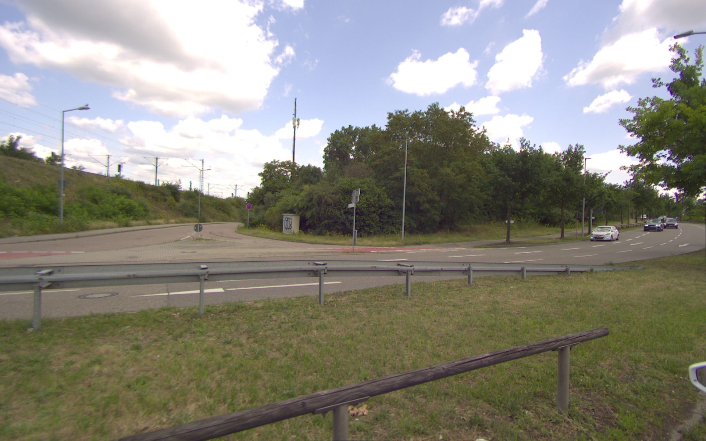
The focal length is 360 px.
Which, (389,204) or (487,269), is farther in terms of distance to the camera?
(389,204)

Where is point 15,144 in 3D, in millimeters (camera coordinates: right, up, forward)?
(-44904, 10045, 47871)

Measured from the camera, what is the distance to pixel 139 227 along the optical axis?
3350 cm

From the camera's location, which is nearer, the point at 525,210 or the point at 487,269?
the point at 487,269

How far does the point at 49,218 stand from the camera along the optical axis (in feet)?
82.7

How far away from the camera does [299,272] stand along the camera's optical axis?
6779 millimetres

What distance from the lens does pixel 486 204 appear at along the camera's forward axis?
5600 cm

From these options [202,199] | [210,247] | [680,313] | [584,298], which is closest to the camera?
[680,313]

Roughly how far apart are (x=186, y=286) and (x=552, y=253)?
1702 centimetres

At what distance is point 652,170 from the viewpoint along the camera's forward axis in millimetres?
11819

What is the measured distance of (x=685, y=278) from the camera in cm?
933

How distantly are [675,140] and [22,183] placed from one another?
4550 centimetres

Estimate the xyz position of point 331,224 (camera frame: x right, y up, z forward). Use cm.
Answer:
(-232, -12, 3445)

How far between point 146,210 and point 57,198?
50.7 ft

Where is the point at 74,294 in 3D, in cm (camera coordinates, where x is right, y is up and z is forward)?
(-591, -145, 760)

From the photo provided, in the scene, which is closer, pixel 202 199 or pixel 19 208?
pixel 19 208

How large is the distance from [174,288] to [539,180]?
28969 millimetres

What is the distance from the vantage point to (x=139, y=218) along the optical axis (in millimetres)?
39495

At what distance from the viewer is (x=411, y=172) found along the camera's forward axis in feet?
131

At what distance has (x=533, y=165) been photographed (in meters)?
27.9

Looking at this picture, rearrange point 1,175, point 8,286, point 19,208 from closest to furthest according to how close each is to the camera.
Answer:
point 8,286 < point 19,208 < point 1,175

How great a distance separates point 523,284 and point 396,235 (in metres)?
23.1

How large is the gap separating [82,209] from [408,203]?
109 feet
